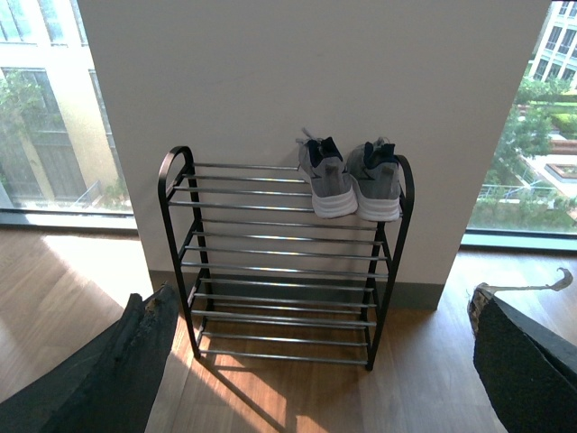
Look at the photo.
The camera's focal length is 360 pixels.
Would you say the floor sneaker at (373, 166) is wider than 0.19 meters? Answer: No.
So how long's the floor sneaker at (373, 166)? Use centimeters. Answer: 14.6 centimeters.
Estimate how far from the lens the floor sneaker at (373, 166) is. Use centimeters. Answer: 63.3 centimeters.
